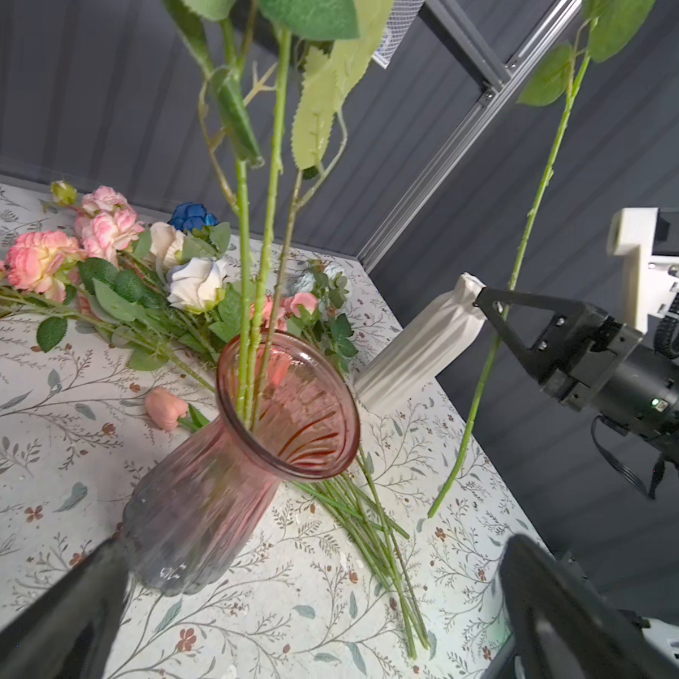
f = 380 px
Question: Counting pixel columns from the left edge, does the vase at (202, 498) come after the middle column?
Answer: no

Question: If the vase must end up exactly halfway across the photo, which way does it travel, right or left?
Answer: right

